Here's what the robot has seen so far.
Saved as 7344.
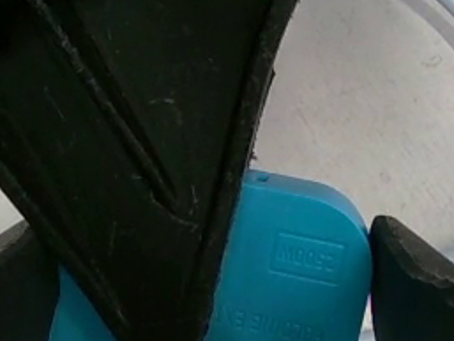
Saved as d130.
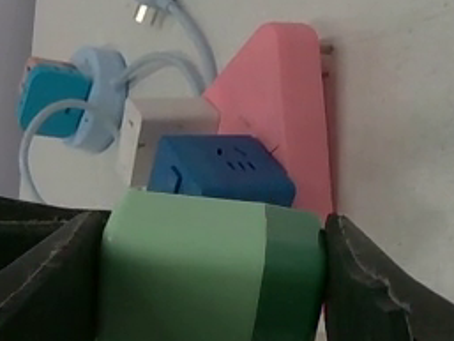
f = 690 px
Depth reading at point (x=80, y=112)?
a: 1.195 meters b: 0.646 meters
b
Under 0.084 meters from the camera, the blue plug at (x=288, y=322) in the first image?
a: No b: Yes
a
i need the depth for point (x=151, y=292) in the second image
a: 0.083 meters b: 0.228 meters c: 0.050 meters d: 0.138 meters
d
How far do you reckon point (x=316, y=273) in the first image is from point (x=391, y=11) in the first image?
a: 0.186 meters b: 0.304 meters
a
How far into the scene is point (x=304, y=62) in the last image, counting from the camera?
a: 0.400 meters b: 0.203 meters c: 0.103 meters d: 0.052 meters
a
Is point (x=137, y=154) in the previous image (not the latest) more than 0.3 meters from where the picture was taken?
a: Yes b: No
b
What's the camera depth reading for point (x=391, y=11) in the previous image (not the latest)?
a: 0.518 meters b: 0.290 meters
b
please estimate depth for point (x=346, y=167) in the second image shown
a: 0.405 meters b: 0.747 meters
a
